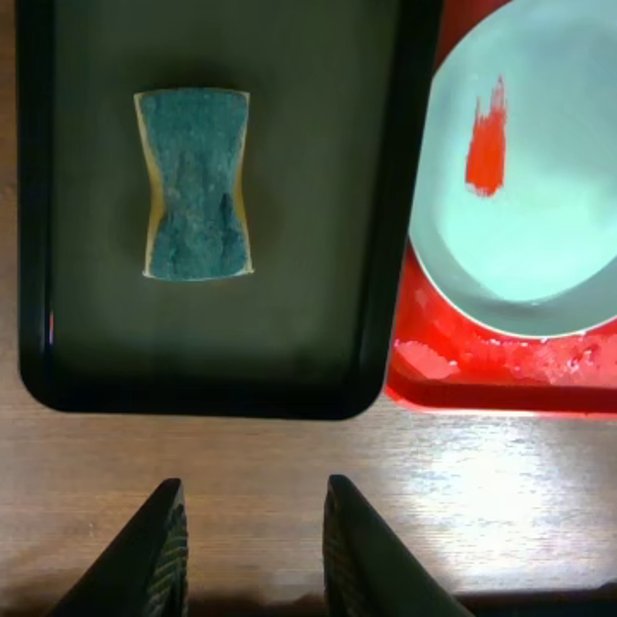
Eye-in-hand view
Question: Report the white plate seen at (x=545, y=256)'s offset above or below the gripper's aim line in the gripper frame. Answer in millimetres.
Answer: down 43 mm

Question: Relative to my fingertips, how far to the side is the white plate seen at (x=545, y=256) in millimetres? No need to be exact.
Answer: right 169 mm

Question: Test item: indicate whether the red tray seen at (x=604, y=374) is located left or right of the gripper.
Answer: right

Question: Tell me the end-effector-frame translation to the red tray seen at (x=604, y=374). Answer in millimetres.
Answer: right 221 mm; down 121 mm; forward 230 mm

